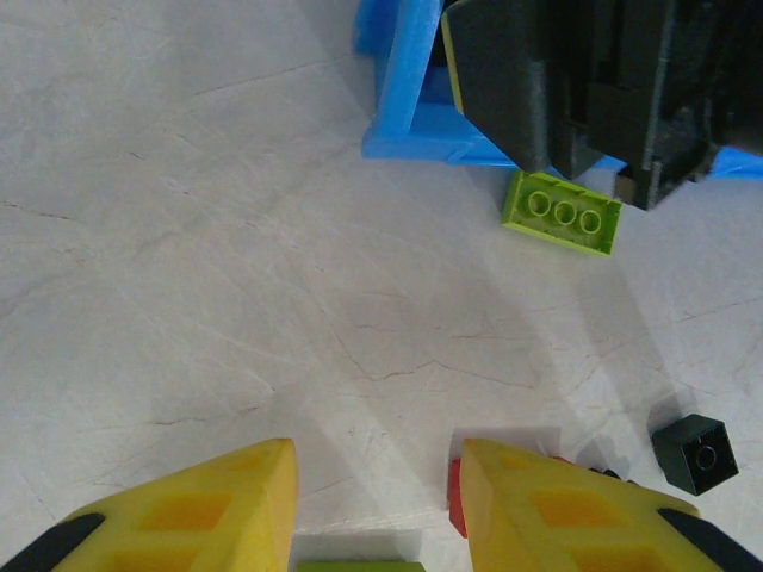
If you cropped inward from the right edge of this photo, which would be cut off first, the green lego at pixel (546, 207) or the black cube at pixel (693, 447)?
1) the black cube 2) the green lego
1
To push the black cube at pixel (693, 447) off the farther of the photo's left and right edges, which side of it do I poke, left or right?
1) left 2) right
2
